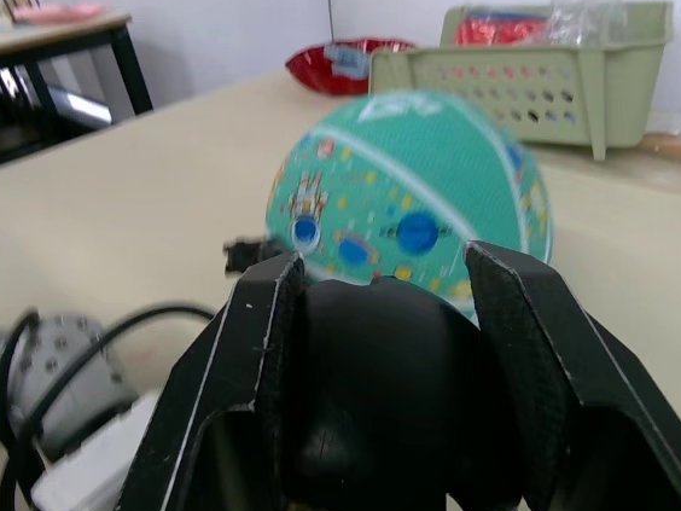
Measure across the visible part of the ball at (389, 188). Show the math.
Physical span ≈ 15.0 cm
Edge pixels: (284, 164), (551, 226)
Span in pixels = √((551 − 284)² + (226 − 164)²) = 274 px
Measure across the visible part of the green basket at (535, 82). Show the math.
Physical span ≈ 29.2 cm
Edge pixels: (371, 88), (656, 79)
Span in pixels = √((656 − 371)² + (88 − 79)²) = 285 px
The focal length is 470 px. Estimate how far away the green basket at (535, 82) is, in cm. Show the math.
Depth = focal length × physical span ÷ span in pixels = 470 × 29.2 ÷ 285 = 48.2 cm
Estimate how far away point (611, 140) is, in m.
0.460
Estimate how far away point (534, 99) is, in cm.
47.6
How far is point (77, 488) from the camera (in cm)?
15.7
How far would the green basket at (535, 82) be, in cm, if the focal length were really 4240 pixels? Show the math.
Depth = focal length × physical span ÷ span in pixels = 4240 × 29.2 ÷ 285 = 434.4 cm
